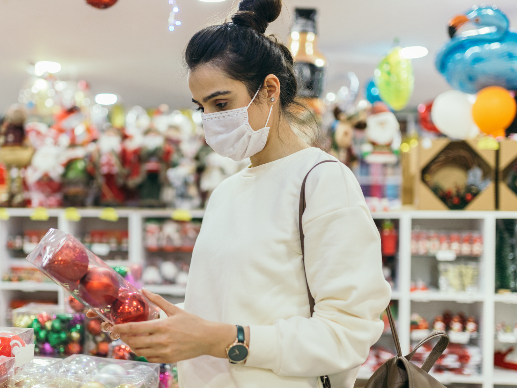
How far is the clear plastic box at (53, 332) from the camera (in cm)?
150.3
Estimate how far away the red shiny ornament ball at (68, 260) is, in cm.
86.9
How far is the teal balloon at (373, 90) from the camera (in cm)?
428.5
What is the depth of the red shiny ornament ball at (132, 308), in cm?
88.8
